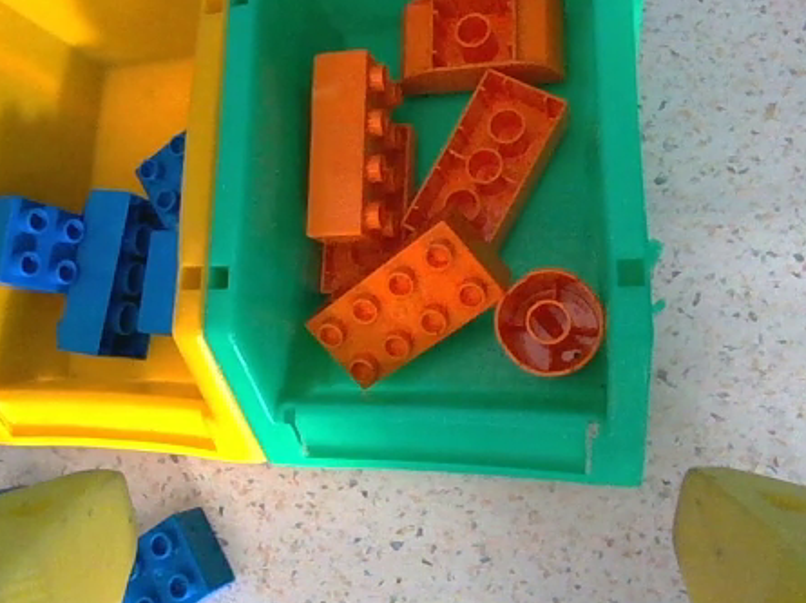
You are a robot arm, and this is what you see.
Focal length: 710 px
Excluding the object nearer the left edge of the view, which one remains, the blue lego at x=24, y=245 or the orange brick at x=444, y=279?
the orange brick
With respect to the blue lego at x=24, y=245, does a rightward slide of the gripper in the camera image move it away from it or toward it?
away from it
